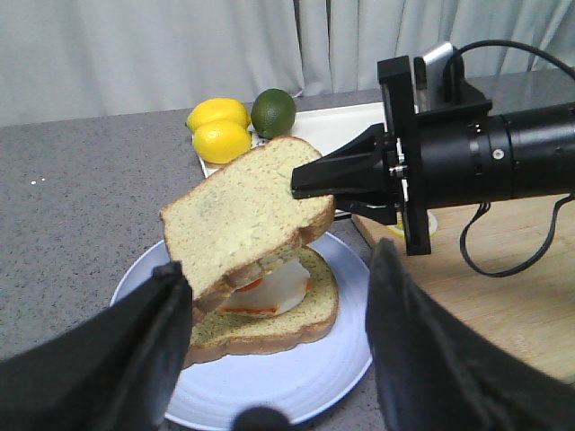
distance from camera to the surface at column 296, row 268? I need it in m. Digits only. 0.395
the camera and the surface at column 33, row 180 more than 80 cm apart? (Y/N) N
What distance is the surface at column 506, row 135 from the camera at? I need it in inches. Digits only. 10.1
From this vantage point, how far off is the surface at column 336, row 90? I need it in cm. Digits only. 81.5
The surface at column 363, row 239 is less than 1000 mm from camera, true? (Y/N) Y
